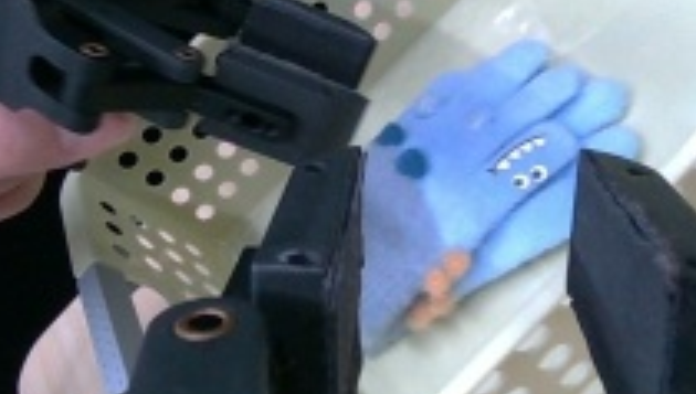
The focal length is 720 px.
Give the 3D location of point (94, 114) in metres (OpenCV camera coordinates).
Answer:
(-0.058, -0.019, 0.169)

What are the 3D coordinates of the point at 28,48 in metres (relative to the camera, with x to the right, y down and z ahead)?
(-0.071, -0.033, 0.163)

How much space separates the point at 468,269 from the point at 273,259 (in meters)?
0.188

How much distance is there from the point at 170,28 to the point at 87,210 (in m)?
0.098

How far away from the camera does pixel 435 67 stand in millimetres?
340

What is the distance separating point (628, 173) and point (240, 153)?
0.263 meters

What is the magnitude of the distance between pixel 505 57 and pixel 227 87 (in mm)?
146

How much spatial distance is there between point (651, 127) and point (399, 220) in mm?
98

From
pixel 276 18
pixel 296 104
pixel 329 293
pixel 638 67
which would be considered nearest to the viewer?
pixel 329 293

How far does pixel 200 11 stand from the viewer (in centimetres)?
22.8

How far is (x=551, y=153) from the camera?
25.4 cm

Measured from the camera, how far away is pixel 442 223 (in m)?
0.256

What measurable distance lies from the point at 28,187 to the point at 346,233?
192 mm

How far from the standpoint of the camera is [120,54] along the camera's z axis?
6.79 inches

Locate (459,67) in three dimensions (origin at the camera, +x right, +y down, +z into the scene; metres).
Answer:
(0.052, -0.060, 0.331)

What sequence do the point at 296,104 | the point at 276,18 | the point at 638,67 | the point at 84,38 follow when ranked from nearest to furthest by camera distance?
the point at 84,38 < the point at 296,104 < the point at 276,18 < the point at 638,67

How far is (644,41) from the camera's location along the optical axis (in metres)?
0.274

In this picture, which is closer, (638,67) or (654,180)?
(654,180)

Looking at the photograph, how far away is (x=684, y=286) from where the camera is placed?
6.8cm

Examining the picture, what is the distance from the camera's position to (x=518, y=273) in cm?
25.8

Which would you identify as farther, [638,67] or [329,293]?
[638,67]

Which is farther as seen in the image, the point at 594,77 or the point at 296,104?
the point at 594,77

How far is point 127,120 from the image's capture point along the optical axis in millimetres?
208
